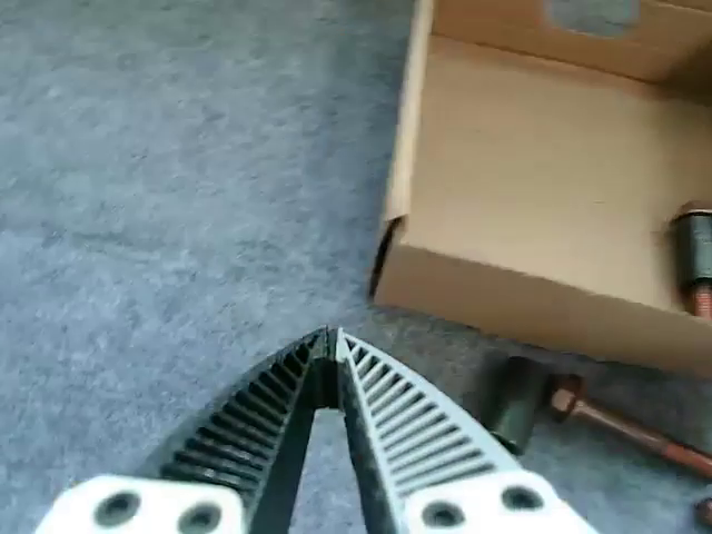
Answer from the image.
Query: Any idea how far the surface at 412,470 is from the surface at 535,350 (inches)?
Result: 5.3 inches.
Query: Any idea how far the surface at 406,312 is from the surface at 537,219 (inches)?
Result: 2.9 inches.
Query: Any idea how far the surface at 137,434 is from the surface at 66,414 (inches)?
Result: 1.0 inches.
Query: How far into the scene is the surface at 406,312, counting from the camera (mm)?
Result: 202 millimeters.
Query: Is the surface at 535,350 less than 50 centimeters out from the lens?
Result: Yes.
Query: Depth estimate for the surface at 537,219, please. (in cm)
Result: 22.3 centimeters.
